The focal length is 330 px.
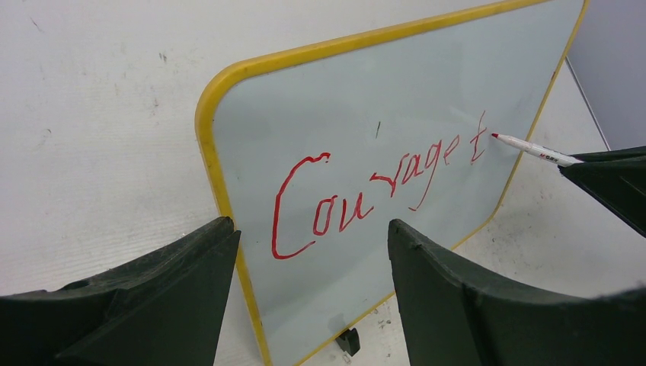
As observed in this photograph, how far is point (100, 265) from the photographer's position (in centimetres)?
29.1

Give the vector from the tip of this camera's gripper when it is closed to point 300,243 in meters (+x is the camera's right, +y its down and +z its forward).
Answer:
(-0.008, 0.019, 0.058)

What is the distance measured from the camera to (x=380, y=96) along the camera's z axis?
7.27 inches

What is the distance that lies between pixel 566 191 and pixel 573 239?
0.09m

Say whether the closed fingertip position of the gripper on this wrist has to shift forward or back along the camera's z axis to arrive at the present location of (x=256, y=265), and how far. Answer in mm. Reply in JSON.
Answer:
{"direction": "forward", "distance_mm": 42}

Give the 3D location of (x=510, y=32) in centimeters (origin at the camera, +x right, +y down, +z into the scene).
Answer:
(13.7, -11.2, 23.6)

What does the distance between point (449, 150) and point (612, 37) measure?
737 millimetres

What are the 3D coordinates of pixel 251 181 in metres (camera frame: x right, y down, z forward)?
(-0.033, -0.003, 0.158)

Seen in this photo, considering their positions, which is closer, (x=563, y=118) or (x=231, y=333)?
(x=231, y=333)

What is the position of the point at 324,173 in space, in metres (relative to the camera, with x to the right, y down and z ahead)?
(0.002, -0.008, 0.189)

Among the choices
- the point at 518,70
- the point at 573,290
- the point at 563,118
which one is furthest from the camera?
the point at 563,118

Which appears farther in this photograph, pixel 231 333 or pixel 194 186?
pixel 194 186

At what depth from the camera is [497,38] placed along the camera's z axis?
0.23 meters

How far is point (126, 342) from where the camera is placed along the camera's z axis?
68 mm

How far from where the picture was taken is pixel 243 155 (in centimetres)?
14.8

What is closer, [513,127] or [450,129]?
[450,129]

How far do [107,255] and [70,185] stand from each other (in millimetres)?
74

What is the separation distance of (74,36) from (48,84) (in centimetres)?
6.1

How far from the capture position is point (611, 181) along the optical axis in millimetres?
269

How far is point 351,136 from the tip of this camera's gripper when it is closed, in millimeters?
63

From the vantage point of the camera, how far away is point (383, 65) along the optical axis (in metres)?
0.17

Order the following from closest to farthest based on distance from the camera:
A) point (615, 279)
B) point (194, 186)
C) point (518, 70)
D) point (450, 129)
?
point (450, 129) → point (518, 70) → point (194, 186) → point (615, 279)

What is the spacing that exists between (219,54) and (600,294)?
2.234ft

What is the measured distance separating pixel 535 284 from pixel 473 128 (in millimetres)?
336

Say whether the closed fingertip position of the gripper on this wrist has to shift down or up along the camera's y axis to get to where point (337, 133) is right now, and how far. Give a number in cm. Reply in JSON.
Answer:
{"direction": "up", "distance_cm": 4.6}

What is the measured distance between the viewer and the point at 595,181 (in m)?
0.27

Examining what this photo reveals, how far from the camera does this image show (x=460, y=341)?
7.0 cm
